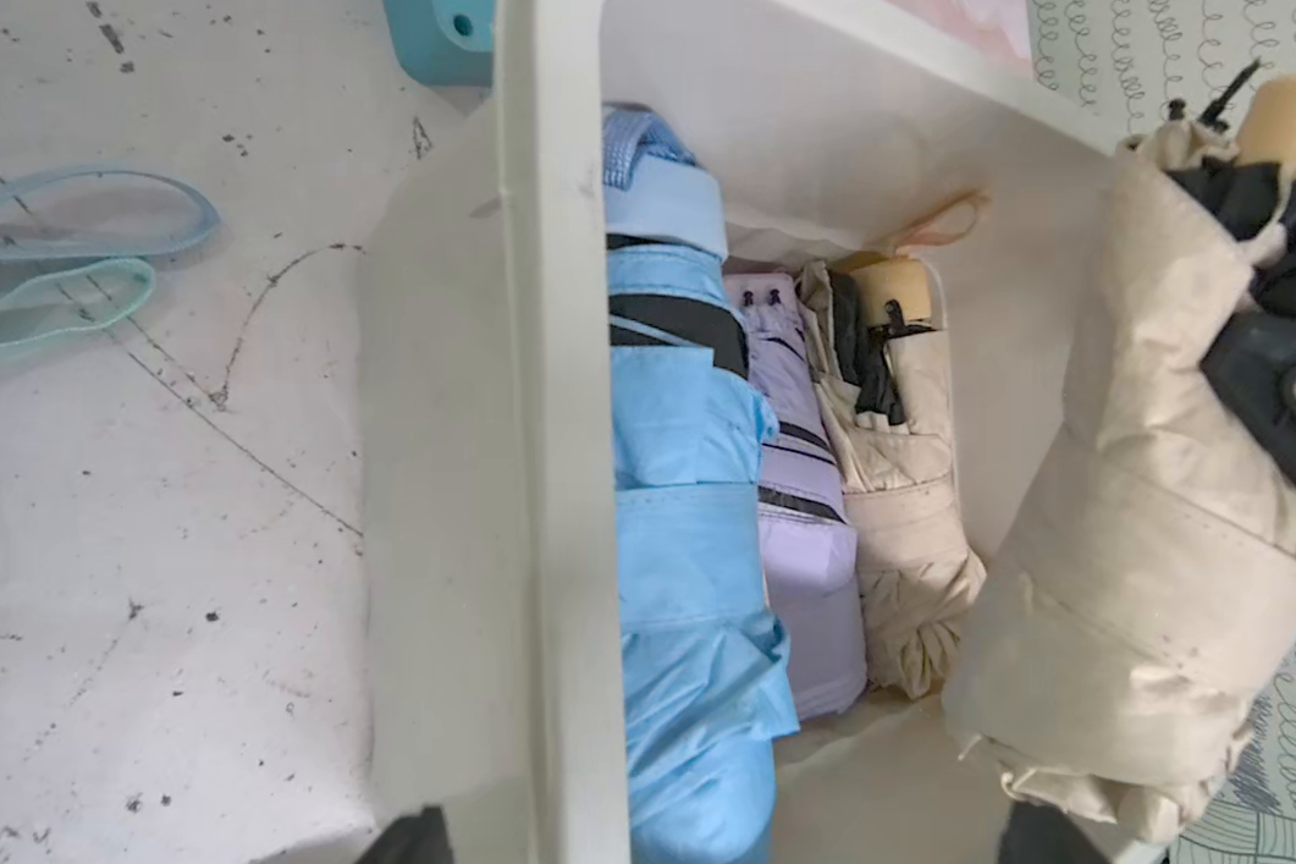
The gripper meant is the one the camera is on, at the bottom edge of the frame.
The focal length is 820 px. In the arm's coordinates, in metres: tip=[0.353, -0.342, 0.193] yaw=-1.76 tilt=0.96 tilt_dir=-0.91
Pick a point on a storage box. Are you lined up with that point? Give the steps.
Storage box: pixel (575, 568)
Where the gripper would land if it went straight down: (584, 806)
Error right in the picture ≈ -0.004 m
Error up in the picture ≈ 0.031 m
Picture right, in the arm's axes = (cos(yaw), sin(yaw)) = (cos(-1.76), sin(-1.76)) = (-0.188, -0.982)
Picture up, in the arm's axes = (-sin(yaw), cos(yaw)) = (0.982, -0.188)
Move = error right × picture right + error up × picture up = -0.004 × (-0.188, -0.982) + 0.031 × (0.982, -0.188) = (0.031, -0.002) m
New position = tip + move = (0.353, -0.342) + (0.031, -0.002) = (0.384, -0.344) m
Distance to move = √(0.031² + (-0.002)²) = 0.031 m
Lined up (within 0.02 m)? 0.031 ≥ 0.02, so no
